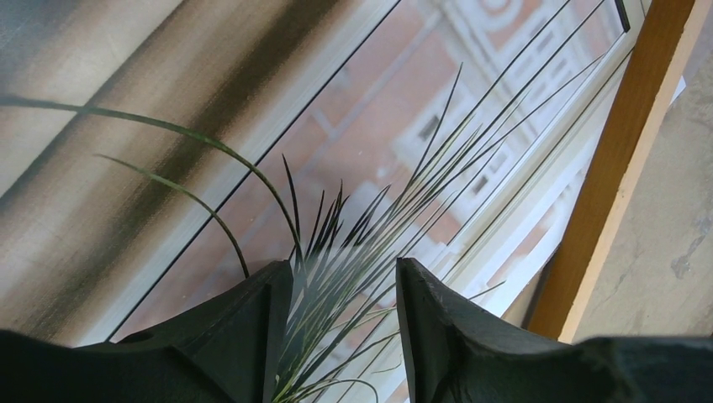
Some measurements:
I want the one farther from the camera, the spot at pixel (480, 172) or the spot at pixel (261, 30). the spot at pixel (480, 172)
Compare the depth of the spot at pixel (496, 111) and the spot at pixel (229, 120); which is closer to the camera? the spot at pixel (229, 120)
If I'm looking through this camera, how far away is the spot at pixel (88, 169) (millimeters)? 113 mm
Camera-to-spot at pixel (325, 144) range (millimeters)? 142 mm
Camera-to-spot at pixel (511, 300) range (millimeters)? 219 mm
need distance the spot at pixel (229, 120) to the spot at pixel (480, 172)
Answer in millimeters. 117 mm
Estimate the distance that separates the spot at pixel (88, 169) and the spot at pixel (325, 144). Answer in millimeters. 79 mm
